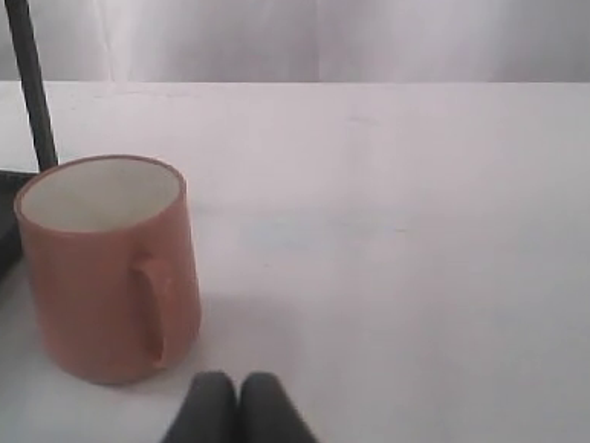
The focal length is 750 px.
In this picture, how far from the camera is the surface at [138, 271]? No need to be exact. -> 33 centimetres
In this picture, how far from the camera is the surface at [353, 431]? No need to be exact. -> 35 centimetres
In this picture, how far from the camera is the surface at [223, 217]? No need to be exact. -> 53 centimetres
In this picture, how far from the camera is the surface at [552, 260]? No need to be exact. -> 50 centimetres
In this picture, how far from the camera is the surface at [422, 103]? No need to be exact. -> 75 centimetres
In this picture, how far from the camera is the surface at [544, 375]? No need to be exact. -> 40 centimetres
